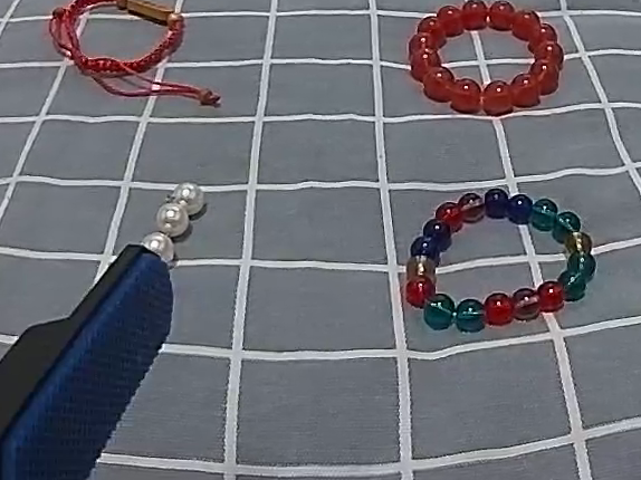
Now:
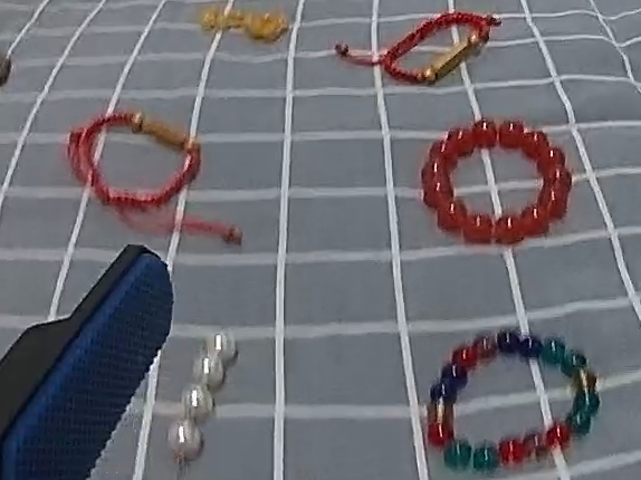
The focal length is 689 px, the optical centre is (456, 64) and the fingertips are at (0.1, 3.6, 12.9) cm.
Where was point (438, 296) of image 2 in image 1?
[422, 158]
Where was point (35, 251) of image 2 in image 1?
[7, 118]
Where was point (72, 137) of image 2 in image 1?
[54, 16]
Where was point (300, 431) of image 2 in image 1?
[267, 281]
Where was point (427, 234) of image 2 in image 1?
[412, 102]
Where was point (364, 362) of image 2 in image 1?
[340, 217]
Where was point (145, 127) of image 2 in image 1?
[129, 5]
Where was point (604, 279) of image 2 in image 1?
[598, 149]
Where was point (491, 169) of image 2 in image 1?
[481, 46]
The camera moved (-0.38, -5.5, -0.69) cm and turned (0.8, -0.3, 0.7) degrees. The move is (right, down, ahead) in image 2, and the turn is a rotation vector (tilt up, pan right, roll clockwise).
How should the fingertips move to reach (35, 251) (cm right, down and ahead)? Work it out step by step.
In image 1: (7, 118)
Lens distortion: too large to triangulate
Depth by eye ≈ 26.0 cm
Right of the camera ≈ -19.0 cm
Down from the camera ≈ 8.5 cm
Offset = (right, down, depth) − fingertips = (-19.0, 8.5, 26.0) − (0.1, 3.6, 12.9) = (-19.1, 4.9, 13.1) cm
Between the fingers? no
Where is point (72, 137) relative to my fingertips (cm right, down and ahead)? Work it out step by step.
In image 1: (54, 16)
Lens distortion: too large to triangulate
Depth by eye ≈ 31.0 cm
Right of the camera ≈ -19.5 cm
Down from the camera ≈ 3.8 cm
Offset = (right, down, depth) − fingertips = (-19.5, 3.8, 31.0) − (0.1, 3.6, 12.9) = (-19.6, 0.2, 18.1) cm
Between the fingers? no
